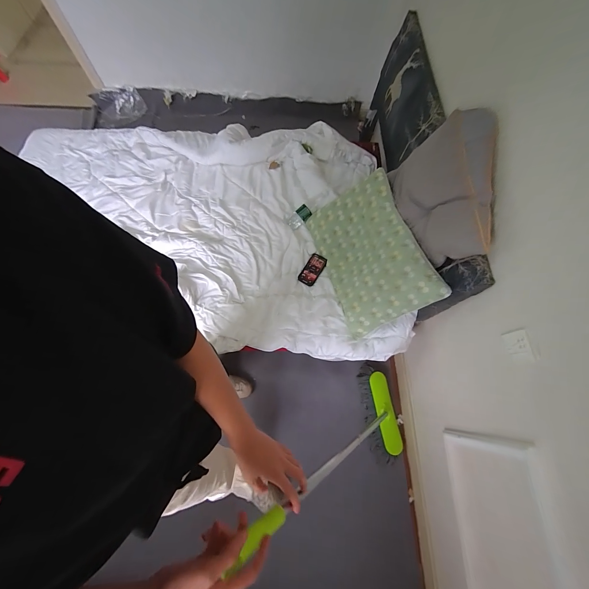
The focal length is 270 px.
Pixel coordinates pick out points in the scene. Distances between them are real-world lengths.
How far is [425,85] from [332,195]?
1.762 ft

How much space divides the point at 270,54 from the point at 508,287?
6.049ft

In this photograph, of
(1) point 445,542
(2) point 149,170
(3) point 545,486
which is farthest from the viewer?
(2) point 149,170

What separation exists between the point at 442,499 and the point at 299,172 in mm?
1550

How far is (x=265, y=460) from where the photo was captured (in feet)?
1.56

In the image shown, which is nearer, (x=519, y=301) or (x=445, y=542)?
(x=519, y=301)

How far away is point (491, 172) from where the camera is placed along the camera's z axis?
26.60 inches

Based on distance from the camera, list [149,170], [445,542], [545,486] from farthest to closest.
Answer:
1. [149,170]
2. [445,542]
3. [545,486]

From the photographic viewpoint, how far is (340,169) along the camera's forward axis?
1380 mm

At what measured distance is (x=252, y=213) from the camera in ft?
4.19

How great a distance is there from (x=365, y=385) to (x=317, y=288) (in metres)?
0.56

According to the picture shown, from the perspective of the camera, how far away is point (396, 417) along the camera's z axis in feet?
4.17

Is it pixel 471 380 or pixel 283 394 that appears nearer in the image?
pixel 471 380

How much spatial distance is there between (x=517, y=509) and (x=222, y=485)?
961mm

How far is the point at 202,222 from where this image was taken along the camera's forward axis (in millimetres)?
1279

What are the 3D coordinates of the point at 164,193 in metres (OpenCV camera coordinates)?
(-0.654, -0.505, 1.332)

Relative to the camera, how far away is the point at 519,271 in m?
0.90

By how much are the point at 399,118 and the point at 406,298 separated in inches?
35.78

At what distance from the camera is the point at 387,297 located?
934 millimetres

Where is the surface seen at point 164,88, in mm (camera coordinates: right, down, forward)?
(-977, -1545, 1991)

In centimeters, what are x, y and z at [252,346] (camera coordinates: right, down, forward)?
(-16.8, 20.9, 106.5)

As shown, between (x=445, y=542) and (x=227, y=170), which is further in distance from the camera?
(x=227, y=170)

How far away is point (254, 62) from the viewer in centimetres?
173.7
